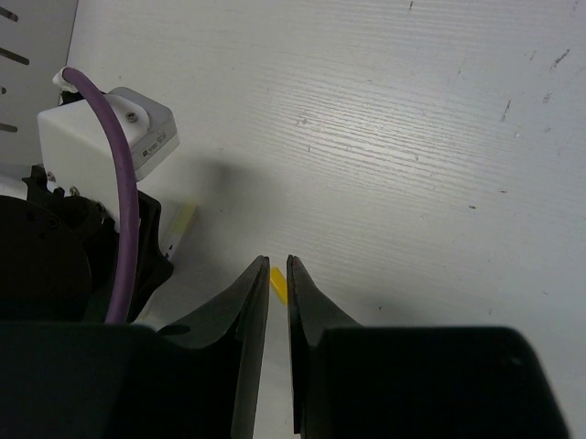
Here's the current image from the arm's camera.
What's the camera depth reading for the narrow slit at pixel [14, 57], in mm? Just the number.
310
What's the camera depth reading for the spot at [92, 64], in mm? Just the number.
345
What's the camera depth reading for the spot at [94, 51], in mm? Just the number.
344
